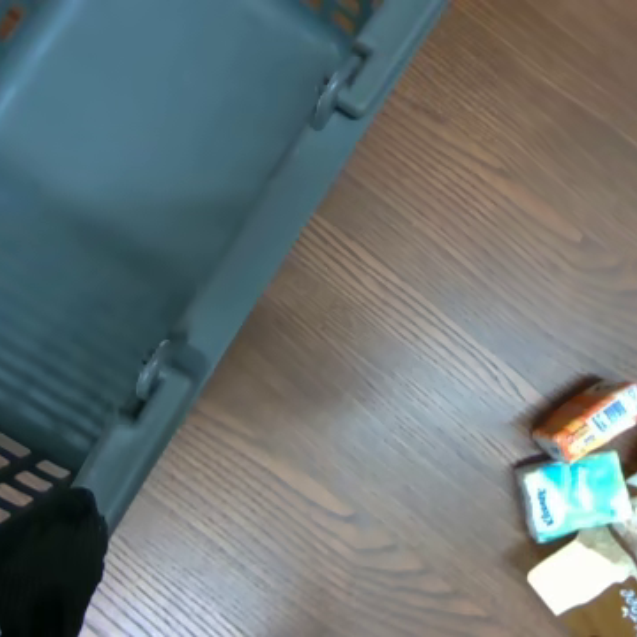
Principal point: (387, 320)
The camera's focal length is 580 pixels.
pos of the green packet relative to cam, x right, y down, z forward, in centimetres
=> (13.9, 12.9, 42.5)
